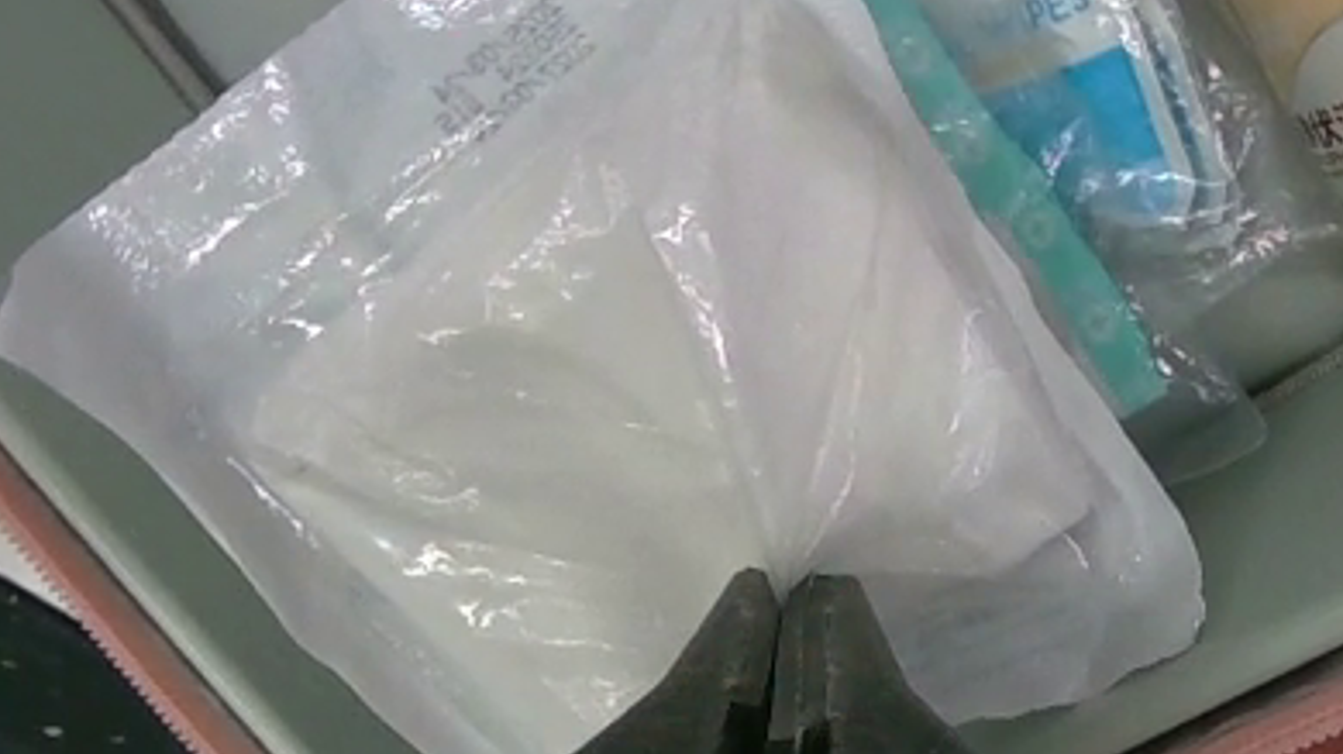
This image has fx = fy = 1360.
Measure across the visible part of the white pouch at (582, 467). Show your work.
True size ≈ 10.2 cm
Opposite edges: (332, 670), (999, 132)
Size in pixels = √((999 - 332)² + (670 - 132)²) = 857 px
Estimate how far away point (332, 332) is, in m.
0.138
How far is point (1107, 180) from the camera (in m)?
0.175
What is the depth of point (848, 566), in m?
0.136
